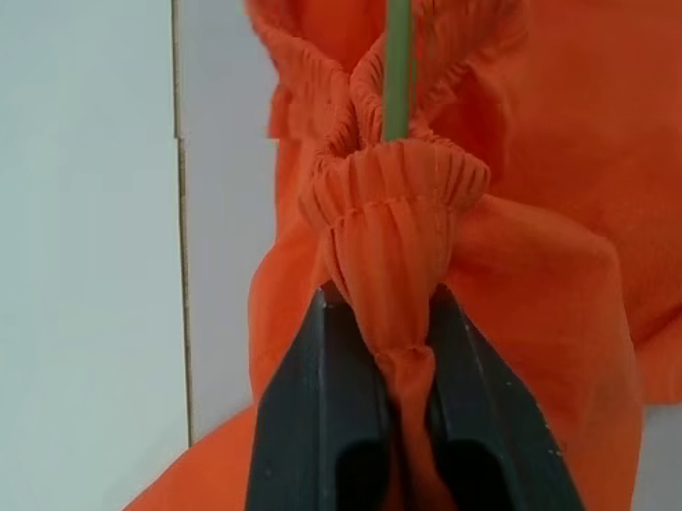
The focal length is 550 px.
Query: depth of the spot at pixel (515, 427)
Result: In this image, the depth of the spot at pixel (515, 427) is roughly 6.4 cm.
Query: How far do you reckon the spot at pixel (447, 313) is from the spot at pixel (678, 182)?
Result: As the crow flies, the spot at pixel (447, 313) to the spot at pixel (678, 182) is 19.3 cm.
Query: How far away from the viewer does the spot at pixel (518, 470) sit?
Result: The distance from the camera to the spot at pixel (518, 470) is 6.0 cm.
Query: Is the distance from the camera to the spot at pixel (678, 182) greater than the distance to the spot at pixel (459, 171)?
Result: yes
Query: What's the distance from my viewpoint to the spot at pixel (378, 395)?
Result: The range from the camera to the spot at pixel (378, 395) is 6.6 cm.
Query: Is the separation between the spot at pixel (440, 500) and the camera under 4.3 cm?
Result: no
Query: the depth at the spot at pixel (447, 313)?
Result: The distance from the camera to the spot at pixel (447, 313) is 7.6 cm.
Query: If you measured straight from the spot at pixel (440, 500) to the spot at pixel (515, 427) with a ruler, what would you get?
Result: distance from the spot at pixel (440, 500) to the spot at pixel (515, 427) is roughly 1.3 cm
